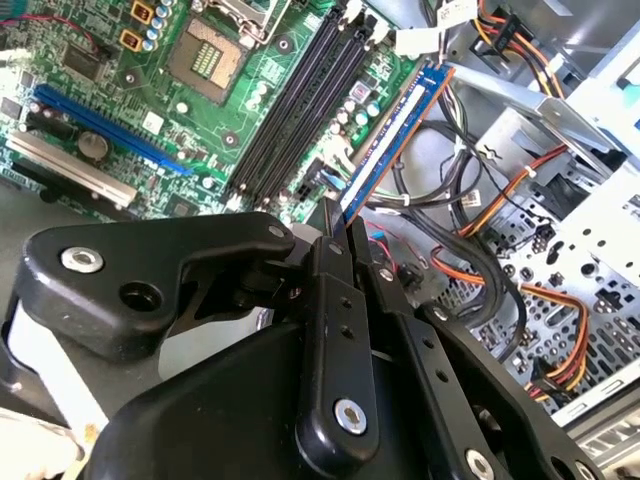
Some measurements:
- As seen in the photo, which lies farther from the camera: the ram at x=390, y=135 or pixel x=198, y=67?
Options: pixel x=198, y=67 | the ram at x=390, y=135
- pixel x=198, y=67
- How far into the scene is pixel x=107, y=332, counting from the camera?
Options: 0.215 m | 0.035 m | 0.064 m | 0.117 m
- 0.064 m
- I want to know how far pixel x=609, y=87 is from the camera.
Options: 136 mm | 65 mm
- 136 mm
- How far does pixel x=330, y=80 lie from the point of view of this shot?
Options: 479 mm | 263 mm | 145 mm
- 263 mm
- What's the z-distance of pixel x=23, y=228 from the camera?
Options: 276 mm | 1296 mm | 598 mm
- 276 mm
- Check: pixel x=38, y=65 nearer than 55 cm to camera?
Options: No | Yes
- Yes
